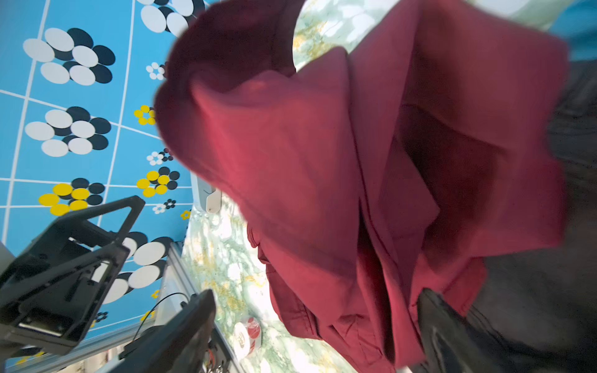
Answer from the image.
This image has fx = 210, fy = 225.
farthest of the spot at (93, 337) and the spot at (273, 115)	The spot at (93, 337).
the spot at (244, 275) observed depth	17.2 inches.
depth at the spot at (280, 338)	14.3 inches.
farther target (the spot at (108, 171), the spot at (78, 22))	The spot at (108, 171).
